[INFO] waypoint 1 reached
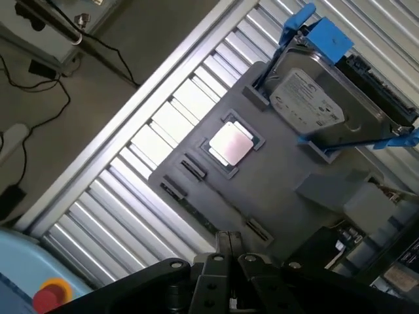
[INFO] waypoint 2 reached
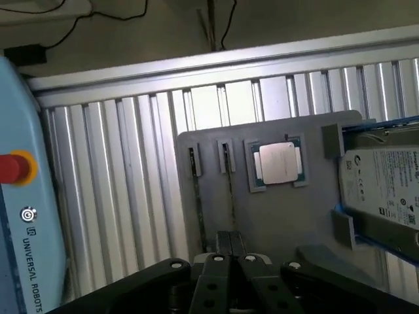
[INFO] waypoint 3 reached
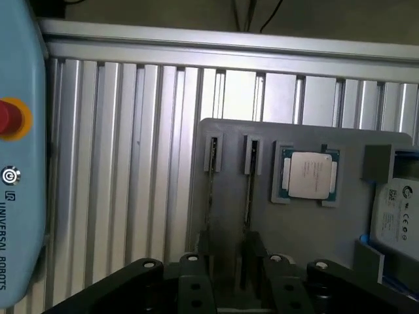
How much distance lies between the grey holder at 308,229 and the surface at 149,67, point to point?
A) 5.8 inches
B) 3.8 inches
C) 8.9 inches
C
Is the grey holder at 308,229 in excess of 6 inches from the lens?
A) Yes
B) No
A
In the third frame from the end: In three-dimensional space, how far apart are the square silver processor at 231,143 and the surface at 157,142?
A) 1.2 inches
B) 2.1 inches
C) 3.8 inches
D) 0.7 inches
C
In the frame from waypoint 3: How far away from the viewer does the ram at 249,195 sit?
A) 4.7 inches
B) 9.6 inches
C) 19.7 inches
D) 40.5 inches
B
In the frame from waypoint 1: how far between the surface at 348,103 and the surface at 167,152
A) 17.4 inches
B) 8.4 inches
B
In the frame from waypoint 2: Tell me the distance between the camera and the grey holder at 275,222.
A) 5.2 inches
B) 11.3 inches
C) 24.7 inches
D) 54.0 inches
B
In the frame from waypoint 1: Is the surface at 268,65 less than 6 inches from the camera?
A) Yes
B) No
B
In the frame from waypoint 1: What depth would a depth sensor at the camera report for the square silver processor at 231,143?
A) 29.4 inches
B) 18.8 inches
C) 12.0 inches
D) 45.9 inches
C
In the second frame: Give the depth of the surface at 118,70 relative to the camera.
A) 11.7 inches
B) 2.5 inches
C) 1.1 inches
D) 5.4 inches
A
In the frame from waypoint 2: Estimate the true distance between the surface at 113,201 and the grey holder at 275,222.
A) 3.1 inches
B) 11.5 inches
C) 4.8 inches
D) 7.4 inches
D
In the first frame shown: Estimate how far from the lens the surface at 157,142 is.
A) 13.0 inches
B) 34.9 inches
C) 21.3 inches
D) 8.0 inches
A
